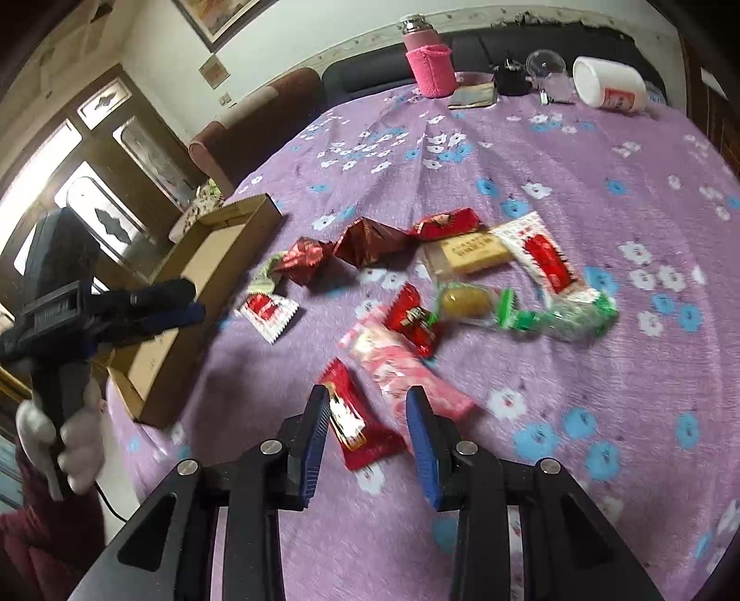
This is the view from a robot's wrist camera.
Input: If I'm looking through this camera, how far away is the point at x=229, y=249?
Output: approx. 28.0 centimetres
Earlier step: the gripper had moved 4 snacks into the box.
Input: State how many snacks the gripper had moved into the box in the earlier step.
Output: 4 snacks
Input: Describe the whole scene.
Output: A table with a purple floral cloth holds a scattering of wrapped snacks and candies, with an open cardboard box at the left edge. A few items, including a pink bottle and a white container on its side, stand or lie at the far end. Black gripper jaws reach in from the bottom, and another black device is held by a gloved hand on the left.
Input: whats closer to the camera the point at x=268, y=145 or the red snack packet at x=358, y=427
Output: the red snack packet at x=358, y=427
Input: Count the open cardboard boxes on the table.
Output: There is one open cardboard box.
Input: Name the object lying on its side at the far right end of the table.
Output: A white cup or container
Input: Along the viewing direction, how far away is the pink packet at x=402, y=375?
Output: approx. 14.3 centimetres
Input: Calculate the distance from the pink packet at x=402, y=375 to the point at x=448, y=227.
Output: approx. 11.5 centimetres
